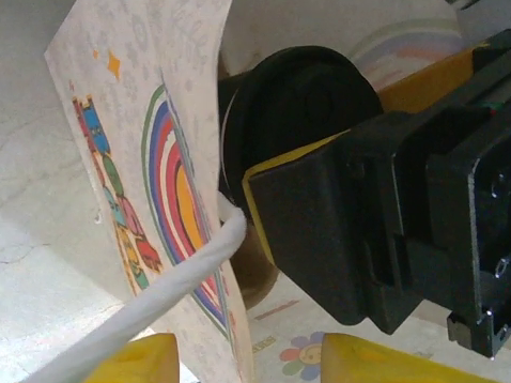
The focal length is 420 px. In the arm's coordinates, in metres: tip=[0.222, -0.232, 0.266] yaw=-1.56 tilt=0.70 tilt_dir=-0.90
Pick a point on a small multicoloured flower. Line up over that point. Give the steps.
Small multicoloured flower: at (303, 356)
Spot straight below the gripper: (56, 234)
Gap right in the picture ≈ 0.101 m
Gap up in the picture ≈ -0.061 m
Picture right, in the arm's axes = (cos(yaw), sin(yaw)) = (cos(-1.56), sin(-1.56)) = (0.011, -1.000)
Picture up, in the arm's axes = (-sin(yaw), cos(yaw)) = (1.000, 0.011)
Move = gap right · picture right + gap up · picture up = 0.101 · (0.011, -1.000) + (-0.061) · (1.000, 0.011) = (-0.060, -0.102) m
Goal = tip + move = (0.222, -0.232) + (-0.060, -0.102) = (0.162, -0.334) m
Length of the move = √((-0.060)² + (-0.102)²) = 0.118 m
Lined up to begin with (within 0.02 m)? 0.118 ≥ 0.02, so no
